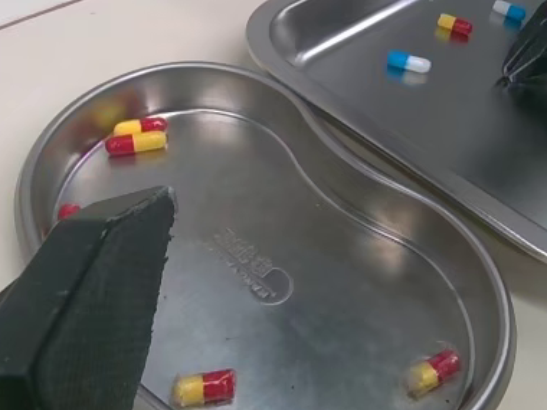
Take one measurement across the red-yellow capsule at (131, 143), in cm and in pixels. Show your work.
Real span ≈ 2.3 cm
Edge pixels: (105, 147), (165, 139)
Span in the image = √((165 − 105)² + (147 − 139)²) = 61 px
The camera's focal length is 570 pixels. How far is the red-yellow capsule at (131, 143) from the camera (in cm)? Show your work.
Distance = focal length × real span ÷ span in the image = 570 × 2.3 ÷ 61 = 21.5 cm
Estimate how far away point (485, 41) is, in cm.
31.6
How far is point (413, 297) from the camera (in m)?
0.187
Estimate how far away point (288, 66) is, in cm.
24.4
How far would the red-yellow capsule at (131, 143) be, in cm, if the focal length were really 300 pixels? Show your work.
Distance = focal length × real span ÷ span in the image = 300 × 2.3 ÷ 61 = 11.3 cm
